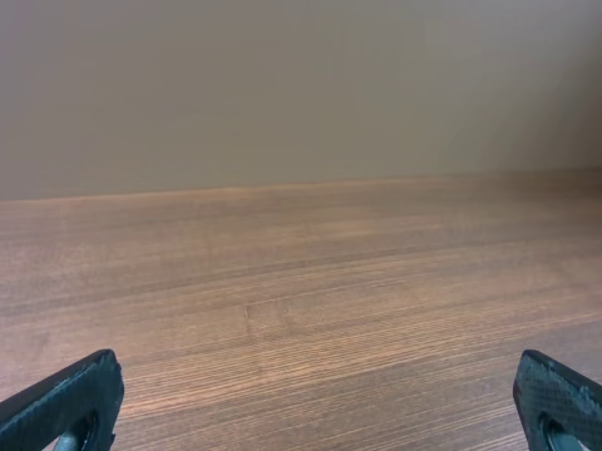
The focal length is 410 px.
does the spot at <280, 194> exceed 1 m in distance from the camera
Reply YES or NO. NO
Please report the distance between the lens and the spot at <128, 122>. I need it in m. 0.538 m
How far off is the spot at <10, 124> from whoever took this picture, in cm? 50.3 cm
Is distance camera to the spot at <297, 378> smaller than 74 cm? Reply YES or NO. YES
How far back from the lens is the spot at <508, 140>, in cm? 72.9 cm
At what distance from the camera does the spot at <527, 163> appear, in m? 0.770 m
